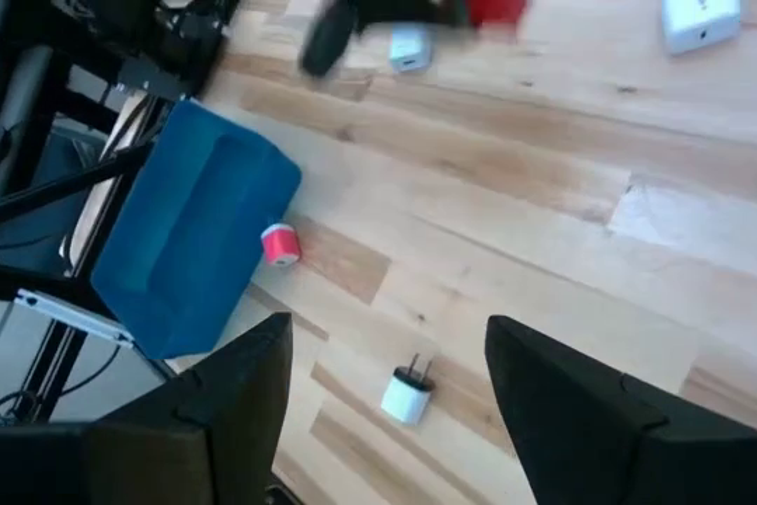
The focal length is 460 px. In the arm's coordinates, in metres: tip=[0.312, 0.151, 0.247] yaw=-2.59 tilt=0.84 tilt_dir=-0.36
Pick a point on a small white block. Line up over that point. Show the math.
Small white block: pixel (701, 21)
Going straight down, the gripper lands at: (573, 363)
Gap right in the picture ≈ 0.106 m
Gap up in the picture ≈ 0.216 m
Picture right, in the arm's axes = (cos(yaw), sin(yaw)) = (cos(-2.59), sin(-2.59)) = (-0.852, -0.524)
Picture up, in the arm's axes = (-sin(yaw), cos(yaw)) = (0.524, -0.852)
Move = gap right × picture right + gap up × picture up = 0.106 × (-0.852, -0.524) + 0.216 × (0.524, -0.852) = (0.023, -0.240) m
Target = tip + move = (0.312, 0.151) + (0.023, -0.240) = (0.335, -0.089) m
Distance to move = √(0.023² + (-0.240)²) = 0.241 m
Lined up to begin with (within 0.02 m)? 0.241 ≥ 0.02, so no
